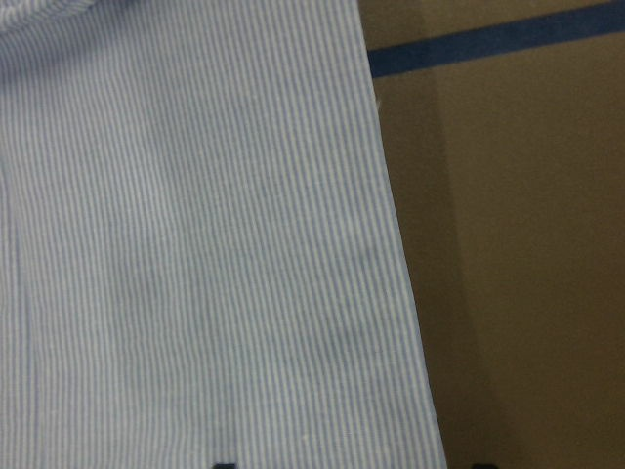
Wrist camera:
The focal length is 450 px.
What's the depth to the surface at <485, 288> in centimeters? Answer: Roughly 15.5 centimeters.
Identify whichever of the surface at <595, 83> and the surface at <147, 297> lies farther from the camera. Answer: The surface at <147, 297> is further away.
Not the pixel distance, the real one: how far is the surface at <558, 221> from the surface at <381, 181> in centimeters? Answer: It comes to 5.9 centimeters.
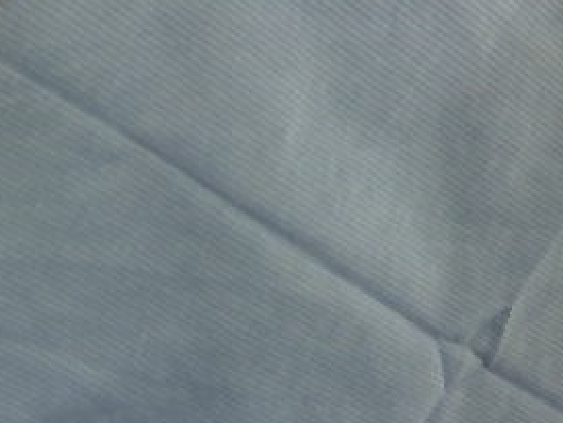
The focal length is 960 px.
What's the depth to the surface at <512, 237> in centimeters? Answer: Roughly 38.5 centimeters.
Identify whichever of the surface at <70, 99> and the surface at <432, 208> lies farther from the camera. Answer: The surface at <432, 208> is further away.
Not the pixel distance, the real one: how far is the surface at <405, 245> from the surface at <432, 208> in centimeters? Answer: It comes to 1.7 centimeters.
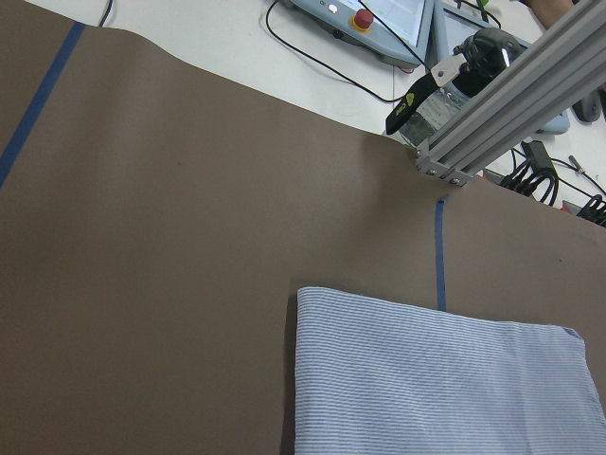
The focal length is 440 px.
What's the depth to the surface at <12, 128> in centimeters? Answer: Roughly 33.9 centimeters.
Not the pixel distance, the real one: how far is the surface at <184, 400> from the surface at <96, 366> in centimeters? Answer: It comes to 6.4 centimeters.
